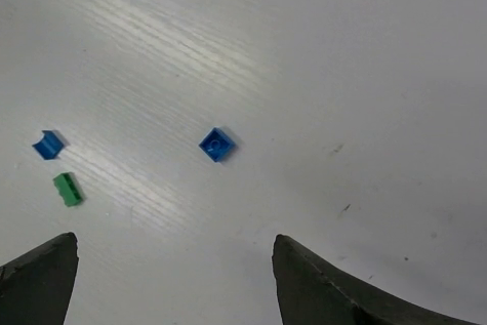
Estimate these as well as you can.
Q: Identify whether the small blue brick at column 216, row 145 is left or right of the gripper in the image. Answer in JSON.
A: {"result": "right"}
Q: How far from the tips of my gripper is the small green brick at column 64, row 183 (millimetres)? Answer in JSON.
A: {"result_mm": 172}
Q: gripper pushed 200 millimeters where it points... still short of the small blue brick at column 216, row 145? Answer in JSON.
A: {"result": false}
